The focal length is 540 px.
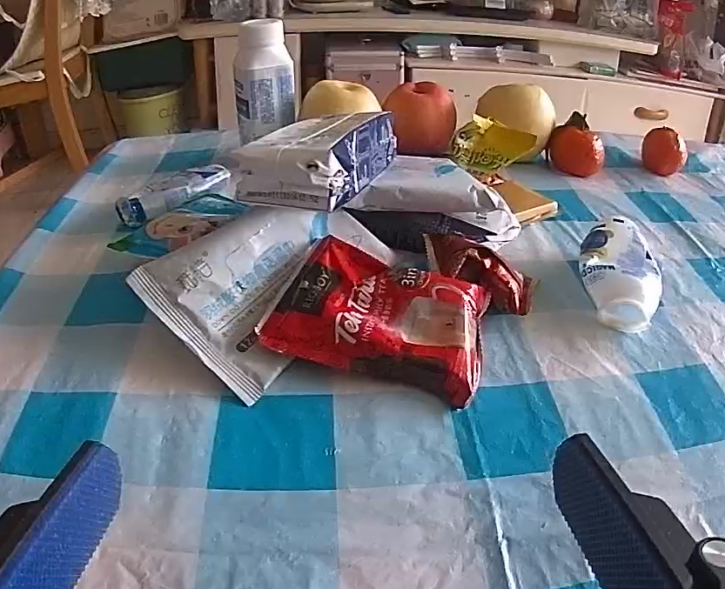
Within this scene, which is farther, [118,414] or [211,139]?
[211,139]

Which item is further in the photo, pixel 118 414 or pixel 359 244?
pixel 359 244

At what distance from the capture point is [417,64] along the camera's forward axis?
1.395 meters

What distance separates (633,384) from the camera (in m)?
0.263

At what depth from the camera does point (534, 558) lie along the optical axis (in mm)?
187

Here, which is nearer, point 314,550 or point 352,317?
point 314,550

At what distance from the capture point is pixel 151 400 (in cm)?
24.9

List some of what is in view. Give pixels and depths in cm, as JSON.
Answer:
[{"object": "blue-checked table", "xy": [304, 545], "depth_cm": 19.2}, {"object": "white upright bottle", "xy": [265, 80], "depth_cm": 42.5}, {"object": "milk carton", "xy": [321, 158], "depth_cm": 24.1}, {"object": "white wrapper", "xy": [217, 293], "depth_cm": 27.8}, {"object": "red tea packet", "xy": [382, 328], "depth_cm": 26.9}, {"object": "crushed white bottle", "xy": [621, 271], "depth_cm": 30.1}]

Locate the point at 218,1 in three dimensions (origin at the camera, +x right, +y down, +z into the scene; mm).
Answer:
(-376, -784, 1241)

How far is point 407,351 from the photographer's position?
258 millimetres

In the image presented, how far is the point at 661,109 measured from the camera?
1.496 metres

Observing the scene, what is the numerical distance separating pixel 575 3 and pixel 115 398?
177.9 cm

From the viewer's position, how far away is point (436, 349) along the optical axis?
10.22 inches

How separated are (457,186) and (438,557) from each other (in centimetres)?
22.2

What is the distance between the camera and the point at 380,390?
0.857ft

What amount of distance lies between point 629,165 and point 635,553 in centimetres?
52.6

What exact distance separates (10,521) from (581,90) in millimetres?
1698

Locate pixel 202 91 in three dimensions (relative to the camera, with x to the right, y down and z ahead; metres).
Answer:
(-0.460, -0.588, 1.427)
